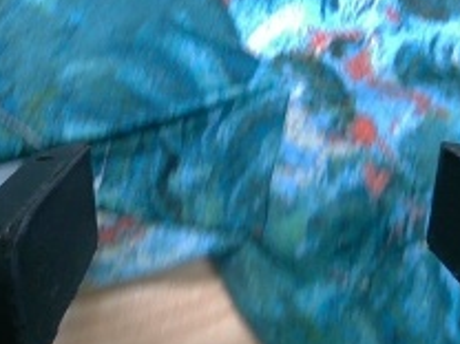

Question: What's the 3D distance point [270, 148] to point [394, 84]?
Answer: roughly 4.3 centimetres

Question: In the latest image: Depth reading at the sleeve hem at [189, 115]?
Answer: roughly 12.3 centimetres

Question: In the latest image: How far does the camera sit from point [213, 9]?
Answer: roughly 13.7 centimetres

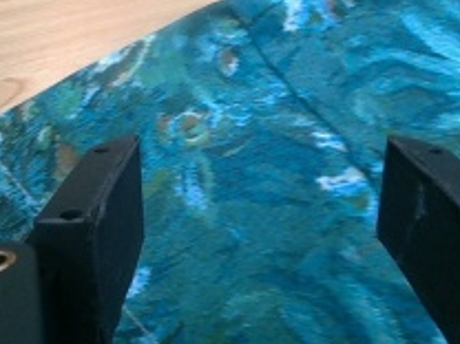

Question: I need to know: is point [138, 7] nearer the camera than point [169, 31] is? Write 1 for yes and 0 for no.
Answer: 0

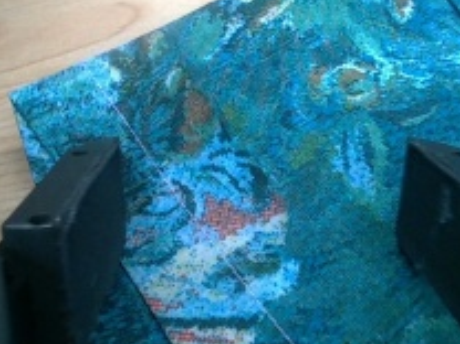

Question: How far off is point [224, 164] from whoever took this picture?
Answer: roughly 11.3 centimetres

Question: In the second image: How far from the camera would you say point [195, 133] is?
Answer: roughly 15.4 centimetres

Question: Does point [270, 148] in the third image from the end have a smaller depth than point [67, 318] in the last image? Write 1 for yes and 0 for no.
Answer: 0

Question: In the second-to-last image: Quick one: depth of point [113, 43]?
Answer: roughly 18.0 centimetres

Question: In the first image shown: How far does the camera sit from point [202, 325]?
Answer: roughly 10.5 centimetres

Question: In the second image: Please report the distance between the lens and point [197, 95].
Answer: roughly 15.9 centimetres

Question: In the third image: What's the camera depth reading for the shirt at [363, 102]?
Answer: roughly 11.9 centimetres

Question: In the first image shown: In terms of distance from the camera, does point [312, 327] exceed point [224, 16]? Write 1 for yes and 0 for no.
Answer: 0

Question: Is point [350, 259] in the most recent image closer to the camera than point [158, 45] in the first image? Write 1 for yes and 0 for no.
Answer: 1

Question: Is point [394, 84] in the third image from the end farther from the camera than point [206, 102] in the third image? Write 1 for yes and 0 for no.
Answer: 1

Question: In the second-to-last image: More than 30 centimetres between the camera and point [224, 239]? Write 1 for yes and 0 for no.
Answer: 0

